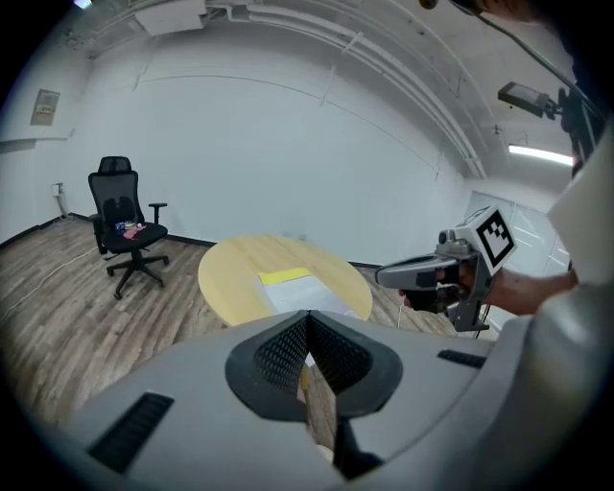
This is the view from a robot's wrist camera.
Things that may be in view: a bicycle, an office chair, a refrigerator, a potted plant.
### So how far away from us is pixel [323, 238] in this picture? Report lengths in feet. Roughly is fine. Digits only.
7

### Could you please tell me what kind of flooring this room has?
The floor has a wood-plank look in brownish-grey tones.

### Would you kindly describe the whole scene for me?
This is a wide, fisheye view of a mostly white room, seen from just behind a gripper with dark, textured fingers. A light wooden table with white and yellow items on it stands in the middle, and a black office chair with some small colourful items on its seat is to the left. On the right, a person's arm reaches in by another gripper-like device that carries a black-and-white square marker.

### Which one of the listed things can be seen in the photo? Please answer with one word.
Chair

